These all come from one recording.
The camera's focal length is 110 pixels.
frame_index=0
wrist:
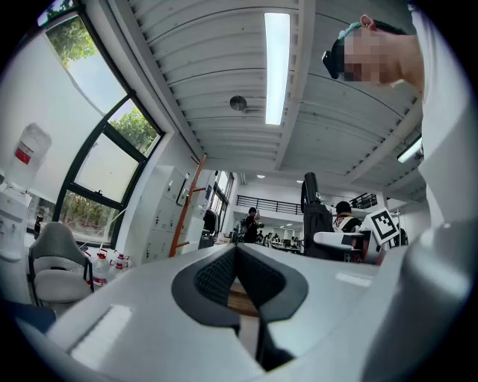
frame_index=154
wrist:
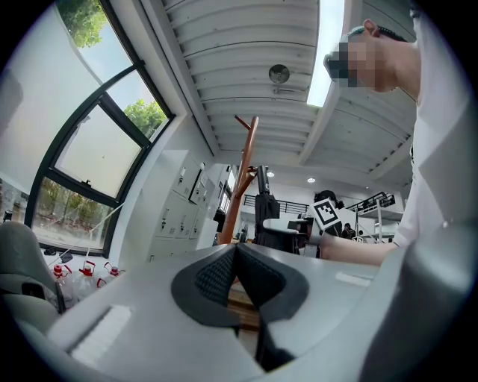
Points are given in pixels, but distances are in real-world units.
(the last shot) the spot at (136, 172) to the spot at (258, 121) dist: 1.94 m.
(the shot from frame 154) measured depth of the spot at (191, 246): 1.45 m.
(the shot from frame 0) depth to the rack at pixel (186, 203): 0.72 m.
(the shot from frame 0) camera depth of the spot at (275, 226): 4.88 m.
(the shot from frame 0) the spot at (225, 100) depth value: 1.42 m.
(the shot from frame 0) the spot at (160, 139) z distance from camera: 1.74 m.
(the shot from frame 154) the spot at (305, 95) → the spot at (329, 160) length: 1.53 m.
